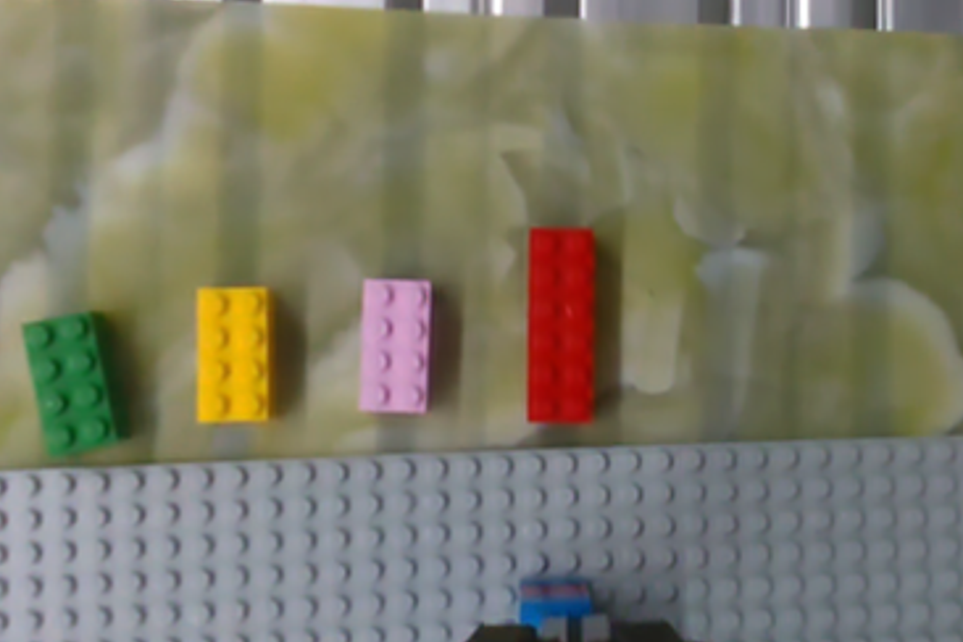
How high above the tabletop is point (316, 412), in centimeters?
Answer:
Its height is 0.0 cm.
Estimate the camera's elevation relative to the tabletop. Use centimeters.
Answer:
The camera is at 29.3 cm.
